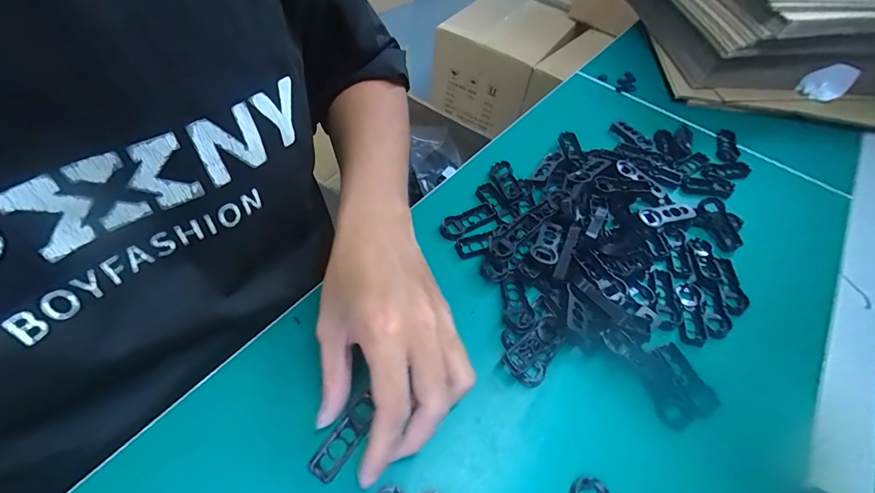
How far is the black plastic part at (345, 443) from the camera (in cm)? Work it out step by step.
Edges: (371, 399), (316, 477)
Actual span ≈ 6.1 cm
Span in the image = √((371 − 316)² + (477 − 399)²) = 95 px
Focal length ≈ 400 px
Distance = focal length × actual span / span in the image = 400 × 6.1 / 95 = 25.7 cm
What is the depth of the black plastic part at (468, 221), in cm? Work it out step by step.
Edges: (440, 234), (492, 208)
Actual span ≈ 5.4 cm
Span in the image = √((492 − 440)² + (234 − 208)²) = 58 px
Distance = focal length × actual span / span in the image = 400 × 5.4 / 58 = 37.2 cm
